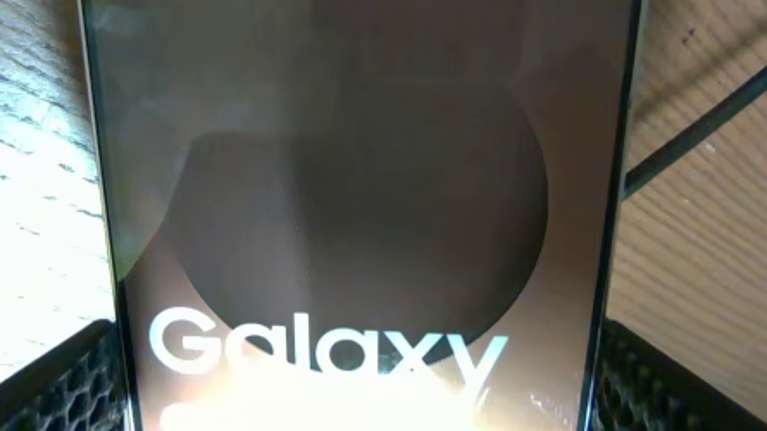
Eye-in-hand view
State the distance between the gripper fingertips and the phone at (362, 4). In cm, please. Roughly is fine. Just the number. 6
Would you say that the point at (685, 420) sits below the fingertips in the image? yes
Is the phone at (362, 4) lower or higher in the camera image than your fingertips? higher
